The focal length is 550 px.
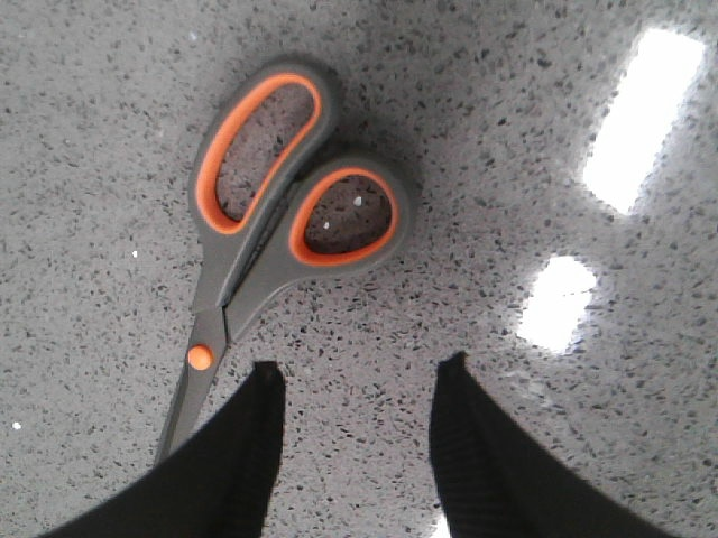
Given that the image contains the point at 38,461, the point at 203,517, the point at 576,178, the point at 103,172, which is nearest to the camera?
the point at 203,517

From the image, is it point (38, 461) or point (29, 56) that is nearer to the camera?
point (29, 56)

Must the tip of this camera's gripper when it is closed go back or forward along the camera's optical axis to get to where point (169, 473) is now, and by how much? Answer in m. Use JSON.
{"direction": "back", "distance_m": 0.043}

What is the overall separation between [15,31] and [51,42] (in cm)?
1.7

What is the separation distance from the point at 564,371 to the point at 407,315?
5.6cm

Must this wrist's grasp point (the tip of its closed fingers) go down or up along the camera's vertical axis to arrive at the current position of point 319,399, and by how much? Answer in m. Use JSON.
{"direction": "down", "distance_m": 0.027}

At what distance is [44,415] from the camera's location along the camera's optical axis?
258 mm

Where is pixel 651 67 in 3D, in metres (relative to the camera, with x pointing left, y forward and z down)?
(-0.085, 0.162, -0.052)

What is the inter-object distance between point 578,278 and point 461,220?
4.2 cm

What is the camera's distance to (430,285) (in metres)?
0.196

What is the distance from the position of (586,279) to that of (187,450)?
5.60 inches

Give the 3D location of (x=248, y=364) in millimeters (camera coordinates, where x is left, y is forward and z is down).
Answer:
(45, 224, 48)

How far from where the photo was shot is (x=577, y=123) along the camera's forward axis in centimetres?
17.1

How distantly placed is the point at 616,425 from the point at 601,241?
65mm

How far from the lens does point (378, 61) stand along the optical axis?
182 millimetres

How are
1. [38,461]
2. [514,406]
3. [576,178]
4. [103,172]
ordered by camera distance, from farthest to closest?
[38,461] > [103,172] > [514,406] > [576,178]

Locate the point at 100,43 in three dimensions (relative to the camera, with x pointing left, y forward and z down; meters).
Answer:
(0.095, 0.205, -0.075)

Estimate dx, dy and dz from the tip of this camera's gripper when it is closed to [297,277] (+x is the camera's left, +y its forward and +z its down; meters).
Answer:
(0.022, 0.081, -0.022)

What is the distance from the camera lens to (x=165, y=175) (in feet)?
0.697

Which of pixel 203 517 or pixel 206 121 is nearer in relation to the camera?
pixel 203 517

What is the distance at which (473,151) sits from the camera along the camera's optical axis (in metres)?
0.181

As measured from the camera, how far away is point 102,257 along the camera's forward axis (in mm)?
229

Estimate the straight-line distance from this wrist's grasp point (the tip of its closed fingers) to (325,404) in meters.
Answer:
0.107

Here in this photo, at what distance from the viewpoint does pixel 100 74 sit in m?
0.208

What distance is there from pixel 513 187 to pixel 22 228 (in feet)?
0.655

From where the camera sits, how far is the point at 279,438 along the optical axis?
0.356 feet

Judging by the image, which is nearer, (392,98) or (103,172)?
(392,98)
